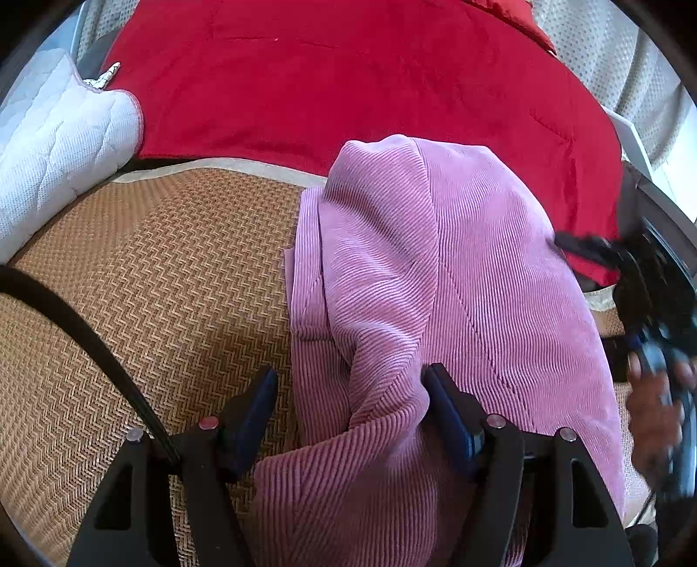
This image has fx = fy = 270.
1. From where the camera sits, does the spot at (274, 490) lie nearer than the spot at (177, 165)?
Yep.
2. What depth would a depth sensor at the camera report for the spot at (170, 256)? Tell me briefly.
I'd estimate 206 millimeters.
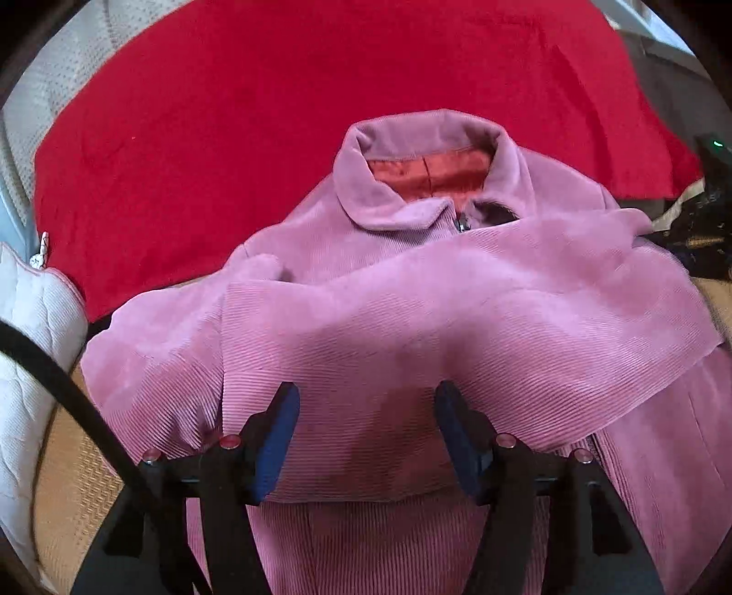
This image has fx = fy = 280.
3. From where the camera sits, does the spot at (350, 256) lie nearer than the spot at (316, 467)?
Nope.
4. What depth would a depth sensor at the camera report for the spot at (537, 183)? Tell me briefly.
I'd estimate 214 millimeters.
